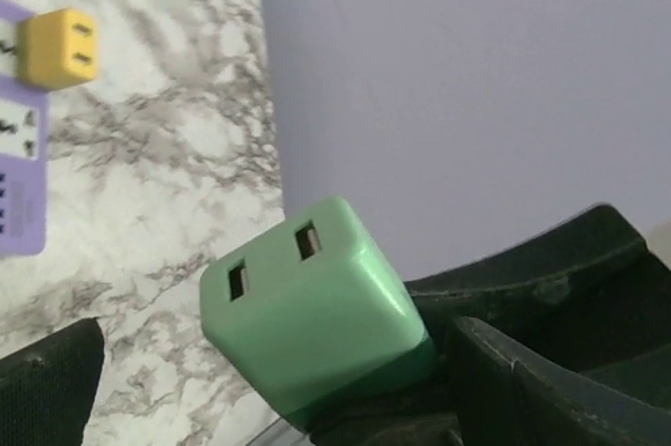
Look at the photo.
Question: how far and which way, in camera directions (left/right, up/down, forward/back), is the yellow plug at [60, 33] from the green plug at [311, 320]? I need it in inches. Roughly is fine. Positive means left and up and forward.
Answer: 6, 6, 9

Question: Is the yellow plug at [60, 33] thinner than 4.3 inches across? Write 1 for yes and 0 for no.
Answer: 1

